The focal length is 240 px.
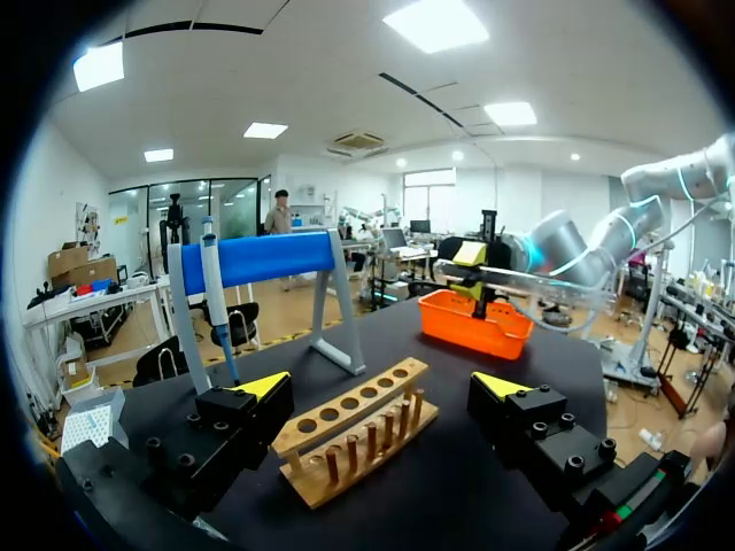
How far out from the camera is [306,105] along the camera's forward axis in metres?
2.356

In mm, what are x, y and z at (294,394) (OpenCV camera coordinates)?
(-149, 188, 382)

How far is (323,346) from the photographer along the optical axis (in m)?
0.532

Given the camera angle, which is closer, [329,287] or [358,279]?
[329,287]

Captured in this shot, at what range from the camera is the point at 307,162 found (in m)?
4.495

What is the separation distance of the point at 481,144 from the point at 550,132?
1297mm

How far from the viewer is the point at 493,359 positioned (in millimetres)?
498

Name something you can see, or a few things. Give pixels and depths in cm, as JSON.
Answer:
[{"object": "rack", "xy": [356, 432], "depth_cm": 29.5}]

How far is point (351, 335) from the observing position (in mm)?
447

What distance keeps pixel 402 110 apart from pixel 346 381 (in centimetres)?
340.2

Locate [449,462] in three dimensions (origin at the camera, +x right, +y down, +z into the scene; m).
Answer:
(0.092, 0.229, 0.250)

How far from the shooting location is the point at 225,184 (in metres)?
4.523

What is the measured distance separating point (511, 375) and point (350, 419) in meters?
0.361

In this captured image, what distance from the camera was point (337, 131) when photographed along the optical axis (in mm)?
3366

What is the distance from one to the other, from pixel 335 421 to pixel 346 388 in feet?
0.608

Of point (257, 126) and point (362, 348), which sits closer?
point (362, 348)

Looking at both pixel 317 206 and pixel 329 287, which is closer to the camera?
pixel 329 287

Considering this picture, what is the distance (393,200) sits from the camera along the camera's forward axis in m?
6.468
